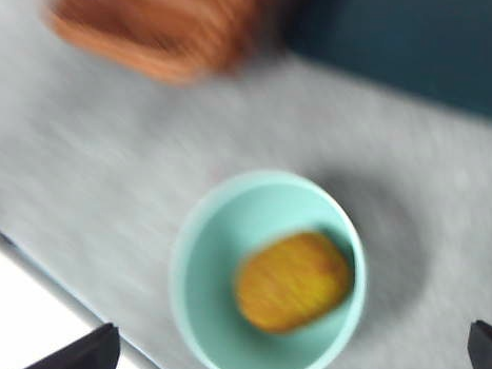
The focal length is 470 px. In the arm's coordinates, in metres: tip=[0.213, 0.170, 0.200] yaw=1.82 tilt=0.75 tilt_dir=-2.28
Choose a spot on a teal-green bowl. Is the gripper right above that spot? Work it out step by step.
Teal-green bowl: at (258, 208)
Where the gripper would land: (436, 336)
Offset right in the image ≈ -0.098 m
Offset up in the image ≈ 0.077 m
Image right, in the arm's axes = (cos(yaw), sin(yaw)) = (cos(1.82), sin(1.82)) = (-0.247, 0.969)
Image up, in the arm's axes = (-sin(yaw), cos(yaw)) = (-0.969, -0.247)
Move = offset right * image right + offset up * image up = -0.098 * (-0.247, 0.969) + 0.077 * (-0.969, -0.247) = (-0.050, -0.114) m
New position = tip + move = (0.213, 0.170) + (-0.050, -0.114) = (0.163, 0.056) m
Length of the move = sqrt((-0.050)^2 + (-0.114)^2) = 0.124 m
Lined up (within 0.02 m)? 0.124 >= 0.02, so no
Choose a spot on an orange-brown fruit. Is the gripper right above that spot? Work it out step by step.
Orange-brown fruit: at (298, 277)
Where the gripper would land: (436, 336)
Offset right in the image ≈ -0.065 m
Offset up in the image ≈ 0.031 m
Image right, in the arm's axes = (cos(yaw), sin(yaw)) = (cos(1.82), sin(1.82)) = (-0.247, 0.969)
Image up, in the arm's axes = (-sin(yaw), cos(yaw)) = (-0.969, -0.247)
Move = offset right * image right + offset up * image up = -0.065 * (-0.247, 0.969) + 0.031 * (-0.969, -0.247) = (-0.014, -0.071) m
New position = tip + move = (0.213, 0.170) + (-0.014, -0.071) = (0.199, 0.099) m
Length of the move = sqrt((-0.014)^2 + (-0.071)^2) = 0.072 m
Lined up (within 0.02 m)? 0.072 >= 0.02, so no
